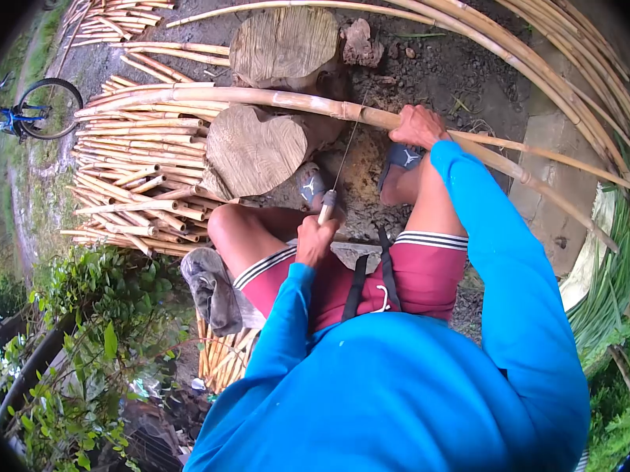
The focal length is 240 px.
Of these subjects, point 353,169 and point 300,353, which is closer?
point 300,353

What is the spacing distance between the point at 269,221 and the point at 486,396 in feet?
1.776

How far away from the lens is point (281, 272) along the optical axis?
1.637 ft

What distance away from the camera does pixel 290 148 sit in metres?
0.466

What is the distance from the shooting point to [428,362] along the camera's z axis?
0.215 metres

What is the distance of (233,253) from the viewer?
0.502m

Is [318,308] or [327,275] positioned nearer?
[318,308]

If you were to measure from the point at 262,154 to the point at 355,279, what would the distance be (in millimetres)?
325

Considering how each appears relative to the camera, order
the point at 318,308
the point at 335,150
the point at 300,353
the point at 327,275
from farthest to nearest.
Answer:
1. the point at 335,150
2. the point at 327,275
3. the point at 318,308
4. the point at 300,353

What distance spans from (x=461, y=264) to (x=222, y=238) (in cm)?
50.4

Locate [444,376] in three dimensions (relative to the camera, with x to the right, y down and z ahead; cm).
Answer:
(12.8, 13.9, 18.4)

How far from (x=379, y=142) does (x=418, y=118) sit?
447 mm

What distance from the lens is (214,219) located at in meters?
0.511

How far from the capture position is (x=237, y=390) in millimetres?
294

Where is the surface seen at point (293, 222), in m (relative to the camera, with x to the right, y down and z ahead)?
(-0.058, -0.036, 0.641)

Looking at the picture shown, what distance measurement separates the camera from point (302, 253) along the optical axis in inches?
17.47

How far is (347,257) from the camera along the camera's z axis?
3.308ft

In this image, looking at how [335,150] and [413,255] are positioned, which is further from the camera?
[335,150]

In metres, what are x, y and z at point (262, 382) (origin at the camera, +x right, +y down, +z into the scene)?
(-0.084, 0.227, 0.322)

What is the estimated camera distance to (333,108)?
1.405 ft

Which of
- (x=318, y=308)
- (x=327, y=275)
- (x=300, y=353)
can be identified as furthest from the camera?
(x=327, y=275)

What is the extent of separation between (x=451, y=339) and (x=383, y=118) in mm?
402

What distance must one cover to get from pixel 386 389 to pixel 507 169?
51.9 cm
